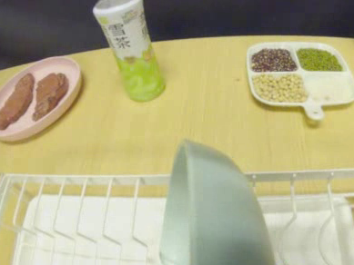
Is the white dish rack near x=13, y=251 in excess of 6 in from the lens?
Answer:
Yes.
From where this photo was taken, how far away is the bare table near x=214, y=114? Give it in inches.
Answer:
~16.4 in.
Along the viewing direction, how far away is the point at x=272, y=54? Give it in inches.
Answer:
~18.9 in.
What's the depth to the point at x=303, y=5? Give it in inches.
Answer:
~20.3 in.
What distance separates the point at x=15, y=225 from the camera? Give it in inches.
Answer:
~12.5 in.
